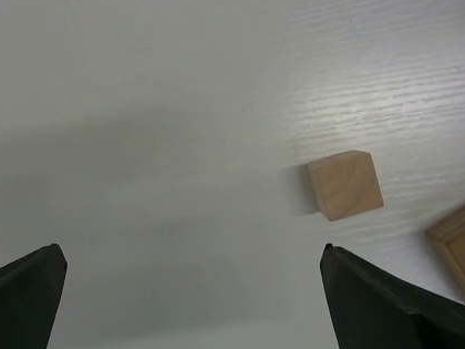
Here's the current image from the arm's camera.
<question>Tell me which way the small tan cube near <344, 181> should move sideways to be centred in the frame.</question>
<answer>left</answer>
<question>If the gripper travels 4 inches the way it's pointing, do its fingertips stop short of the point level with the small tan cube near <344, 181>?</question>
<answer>no</answer>
